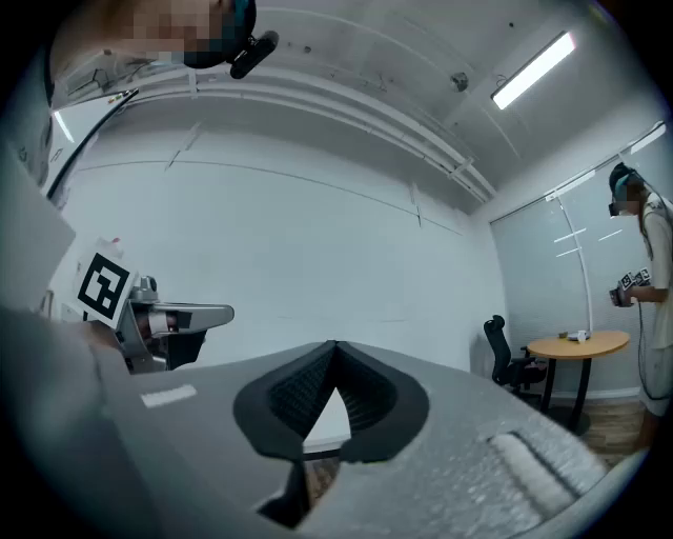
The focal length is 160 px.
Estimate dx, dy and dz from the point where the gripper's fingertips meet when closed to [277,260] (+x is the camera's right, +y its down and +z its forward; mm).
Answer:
(-367, -85, 850)

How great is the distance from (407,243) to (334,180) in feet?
2.768

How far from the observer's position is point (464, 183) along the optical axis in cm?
157.1

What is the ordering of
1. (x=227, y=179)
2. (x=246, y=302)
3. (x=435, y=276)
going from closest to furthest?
(x=246, y=302) → (x=227, y=179) → (x=435, y=276)

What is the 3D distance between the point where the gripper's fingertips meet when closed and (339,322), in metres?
0.934

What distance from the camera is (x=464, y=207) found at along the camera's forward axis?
6.664ft

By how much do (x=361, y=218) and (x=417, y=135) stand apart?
1069 millimetres

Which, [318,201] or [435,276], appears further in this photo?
[435,276]

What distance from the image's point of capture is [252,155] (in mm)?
1067

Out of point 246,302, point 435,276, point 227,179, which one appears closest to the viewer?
point 246,302

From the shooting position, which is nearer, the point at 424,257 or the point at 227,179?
the point at 227,179

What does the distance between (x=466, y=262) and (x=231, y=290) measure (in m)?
2.355

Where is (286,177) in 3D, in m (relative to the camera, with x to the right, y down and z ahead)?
(-0.394, -0.687, 1.118)

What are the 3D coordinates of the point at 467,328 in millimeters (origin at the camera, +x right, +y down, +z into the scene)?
(1425, 694, 1388)

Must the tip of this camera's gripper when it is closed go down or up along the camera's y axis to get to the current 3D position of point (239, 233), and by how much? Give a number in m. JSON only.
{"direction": "up", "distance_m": 0.260}

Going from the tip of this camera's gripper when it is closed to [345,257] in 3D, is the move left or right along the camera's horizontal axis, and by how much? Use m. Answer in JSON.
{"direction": "right", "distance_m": 0.066}

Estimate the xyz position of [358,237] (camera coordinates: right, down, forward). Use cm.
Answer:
(16.0, -21.6, 119.7)

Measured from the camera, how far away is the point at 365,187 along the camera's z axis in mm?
1358

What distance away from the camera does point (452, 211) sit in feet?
6.075

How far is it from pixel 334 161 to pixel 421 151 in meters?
0.882

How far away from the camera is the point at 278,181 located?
1085 millimetres

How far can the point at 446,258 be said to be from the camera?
4.950 feet

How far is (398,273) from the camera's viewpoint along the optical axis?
4.063 feet

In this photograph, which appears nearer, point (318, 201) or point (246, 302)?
point (246, 302)

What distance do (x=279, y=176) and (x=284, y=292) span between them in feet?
2.879

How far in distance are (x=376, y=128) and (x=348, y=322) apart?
5.413ft

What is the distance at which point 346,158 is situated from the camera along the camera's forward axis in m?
1.416
